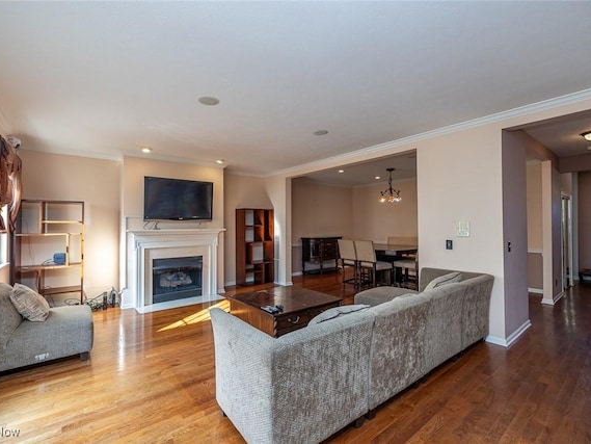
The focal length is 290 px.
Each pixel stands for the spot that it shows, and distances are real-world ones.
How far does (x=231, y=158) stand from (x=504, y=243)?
425cm

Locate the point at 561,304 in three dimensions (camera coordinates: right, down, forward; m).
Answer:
(4.38, 1.35, 4.79)

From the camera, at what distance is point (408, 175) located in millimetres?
7400

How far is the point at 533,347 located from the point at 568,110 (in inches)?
97.3

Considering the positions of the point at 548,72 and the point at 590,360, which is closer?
the point at 548,72

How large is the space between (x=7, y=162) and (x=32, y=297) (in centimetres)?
151

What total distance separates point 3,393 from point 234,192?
15.6ft

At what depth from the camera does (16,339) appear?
2.60 metres

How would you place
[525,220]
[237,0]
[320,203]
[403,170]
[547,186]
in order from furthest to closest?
[320,203]
[403,170]
[547,186]
[525,220]
[237,0]

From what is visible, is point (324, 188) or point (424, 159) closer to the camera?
point (424, 159)

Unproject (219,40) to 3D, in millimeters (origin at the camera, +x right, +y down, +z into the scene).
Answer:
(-494, -1181, 1875)

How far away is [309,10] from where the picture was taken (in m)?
1.62

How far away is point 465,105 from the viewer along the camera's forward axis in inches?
117

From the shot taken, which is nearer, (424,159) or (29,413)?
(29,413)

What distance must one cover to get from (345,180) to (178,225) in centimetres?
474

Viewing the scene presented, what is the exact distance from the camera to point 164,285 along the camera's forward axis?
17.1ft

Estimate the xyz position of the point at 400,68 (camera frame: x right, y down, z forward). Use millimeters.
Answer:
(813, -1193, 2249)

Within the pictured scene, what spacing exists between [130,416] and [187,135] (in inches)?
125

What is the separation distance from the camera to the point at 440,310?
101 inches

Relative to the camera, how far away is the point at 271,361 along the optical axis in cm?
149

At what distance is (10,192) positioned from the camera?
11.1ft

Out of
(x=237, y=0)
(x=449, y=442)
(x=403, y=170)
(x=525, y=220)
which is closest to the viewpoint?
(x=237, y=0)

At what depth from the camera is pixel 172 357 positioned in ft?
9.93
